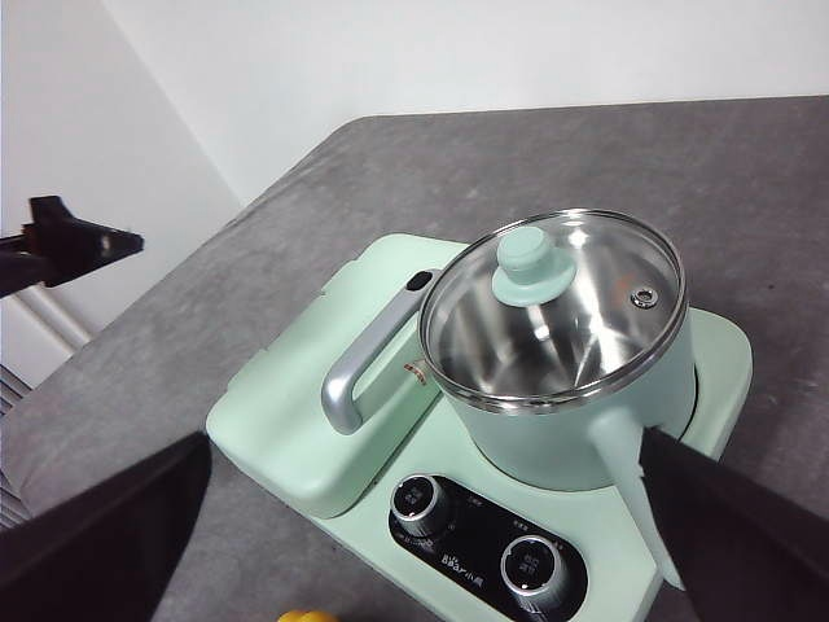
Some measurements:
max dimension of the lid (centimeters) = 15
the lid measured width (centimeters) = 10
